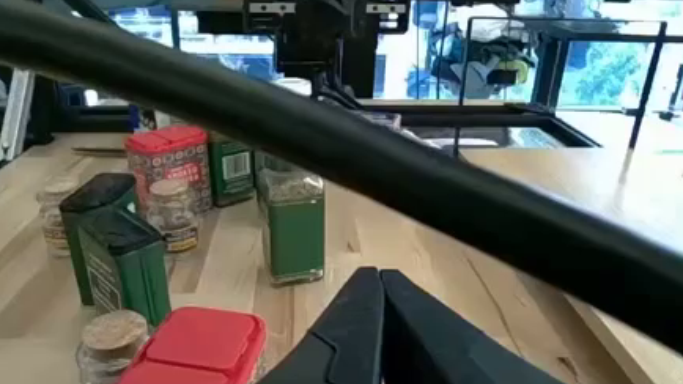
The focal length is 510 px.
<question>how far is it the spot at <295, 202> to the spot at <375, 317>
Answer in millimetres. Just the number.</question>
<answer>284</answer>
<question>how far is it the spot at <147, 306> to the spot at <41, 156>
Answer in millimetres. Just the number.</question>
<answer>435</answer>
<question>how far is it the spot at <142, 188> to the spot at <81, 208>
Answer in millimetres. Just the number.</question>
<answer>127</answer>
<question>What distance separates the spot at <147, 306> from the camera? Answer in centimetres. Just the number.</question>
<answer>30.1</answer>
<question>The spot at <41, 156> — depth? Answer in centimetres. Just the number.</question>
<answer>63.1</answer>
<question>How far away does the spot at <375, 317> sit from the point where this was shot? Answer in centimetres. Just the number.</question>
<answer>8.0</answer>
